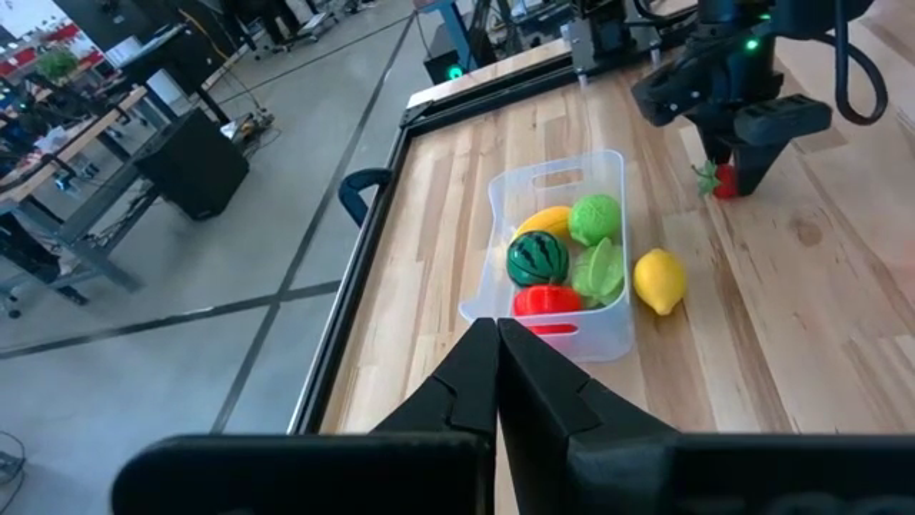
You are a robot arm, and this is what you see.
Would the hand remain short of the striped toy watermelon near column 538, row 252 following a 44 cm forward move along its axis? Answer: No
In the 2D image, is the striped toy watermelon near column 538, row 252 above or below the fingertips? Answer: Above
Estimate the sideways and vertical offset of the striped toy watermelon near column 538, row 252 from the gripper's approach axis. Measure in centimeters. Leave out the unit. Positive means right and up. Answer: [6.1, -8.5]
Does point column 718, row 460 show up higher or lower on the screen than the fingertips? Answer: Lower
